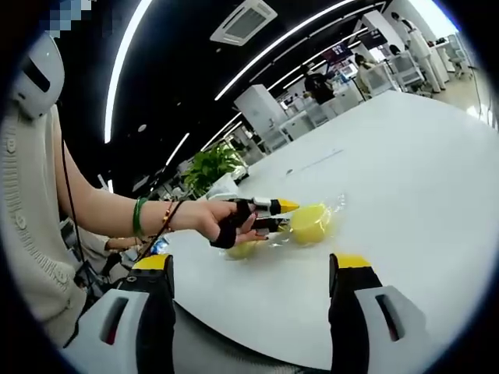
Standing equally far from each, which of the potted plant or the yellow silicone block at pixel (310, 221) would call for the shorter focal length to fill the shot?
the potted plant
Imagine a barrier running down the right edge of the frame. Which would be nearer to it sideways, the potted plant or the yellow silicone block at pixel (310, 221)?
the yellow silicone block
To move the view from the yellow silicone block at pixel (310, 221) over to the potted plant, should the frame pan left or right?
left
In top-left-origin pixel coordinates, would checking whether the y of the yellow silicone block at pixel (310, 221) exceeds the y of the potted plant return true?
yes
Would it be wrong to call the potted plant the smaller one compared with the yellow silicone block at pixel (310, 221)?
yes
